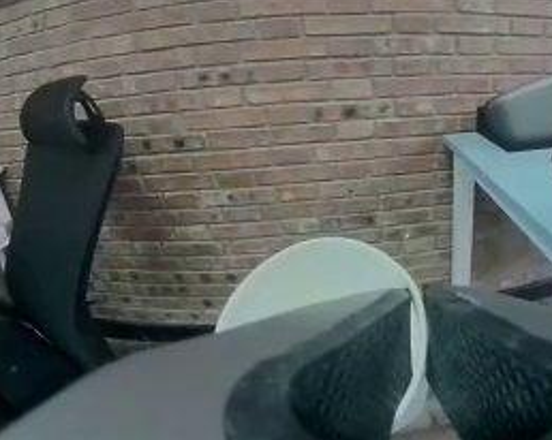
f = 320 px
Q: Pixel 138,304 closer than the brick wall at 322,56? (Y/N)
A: N.
